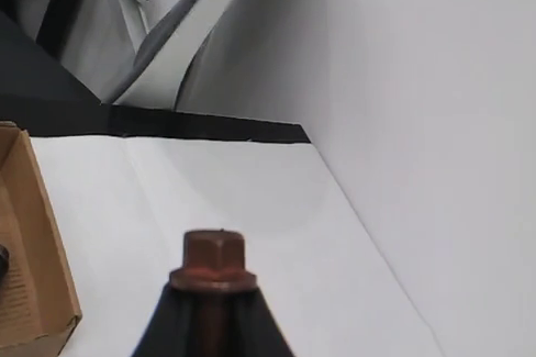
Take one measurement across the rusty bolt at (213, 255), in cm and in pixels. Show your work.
True size ≈ 1.2 cm
Opposite edges: (213, 230), (213, 292)
Apparent size = 292 − 230 = 62 px
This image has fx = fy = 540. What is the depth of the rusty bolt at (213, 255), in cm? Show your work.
Depth = focal length × true size / apparent size = 540 × 1.2 / 62 = 10.5 cm
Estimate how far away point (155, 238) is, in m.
0.434
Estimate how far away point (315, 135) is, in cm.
65.3
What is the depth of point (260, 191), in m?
0.544
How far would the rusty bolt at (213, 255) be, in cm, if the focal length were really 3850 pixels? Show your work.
Depth = focal length × true size / apparent size = 3850 × 1.2 / 62 = 74.5 cm
